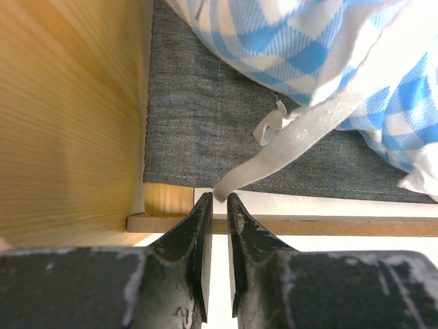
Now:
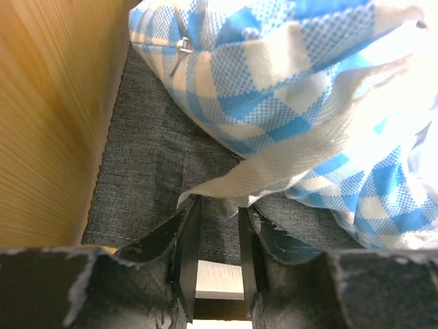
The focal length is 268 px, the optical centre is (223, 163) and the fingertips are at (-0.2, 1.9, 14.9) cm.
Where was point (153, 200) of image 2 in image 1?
[194, 143]
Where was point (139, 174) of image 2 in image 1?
[179, 122]
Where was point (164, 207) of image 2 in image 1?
[204, 148]
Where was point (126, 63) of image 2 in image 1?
[154, 16]
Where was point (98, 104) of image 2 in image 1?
[135, 64]
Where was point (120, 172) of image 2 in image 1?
[163, 122]
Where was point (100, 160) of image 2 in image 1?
[146, 113]
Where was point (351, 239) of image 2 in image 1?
[383, 164]
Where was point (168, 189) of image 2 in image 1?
[206, 132]
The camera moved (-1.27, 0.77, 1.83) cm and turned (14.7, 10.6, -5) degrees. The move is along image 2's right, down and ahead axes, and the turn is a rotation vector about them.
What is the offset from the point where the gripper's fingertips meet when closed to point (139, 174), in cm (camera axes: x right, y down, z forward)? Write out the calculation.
Match in image 1: (179, 122)
Lens distortion: small, but the parallax is too slight for a reliable depth
Estimated depth: about 15.8 cm
Right of the camera = (x - centre x) * depth / focal length = (139 - 223) * 15.8 / 268 = -5.0 cm
Down from the camera = (y - centre y) * depth / focal length = (174 - 163) * 15.8 / 268 = 0.6 cm
Offset = (right, down, depth) - fingertips = (-5.0, 0.6, 15.8) - (-0.2, 1.9, 14.9) = (-4.8, -1.3, 0.9) cm
Would closing now pinch that exact spot? no
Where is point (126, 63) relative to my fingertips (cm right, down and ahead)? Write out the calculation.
Match in image 1: (154, 16)
Lens distortion: small
Without the rotation = (154, 16) rotated by (-14.7, -10.6, 5) degrees = (118, 83)
Parallax in y = 83 - 63 = 20 px
Pixels from centre = 83 - 163 = -80 px
Depth = (focal length * move down - pixels from centre * move ahead) / parallax = (268 * 0.77 - (-80) * 1.83) / 20 = (206.36 - (-146.4)) / 20 = 352.76 / 20 = 17.6 cm
Right of the camera = (x - centre x) * depth / focal length = (126 - 223) * 17.6 / 268 = -6.4 cm
Down from the camera = (y - centre y) * depth / focal length = (63 - 163) * 17.6 / 268 = -6.6 cm
Offset = (right, down, depth) - fingertips = (-6.4, -6.6, 17.6) - (-0.2, 1.9, 14.9) = (-6.2, -8.5, 2.7) cm
Would closing now pinch that exact spot? no
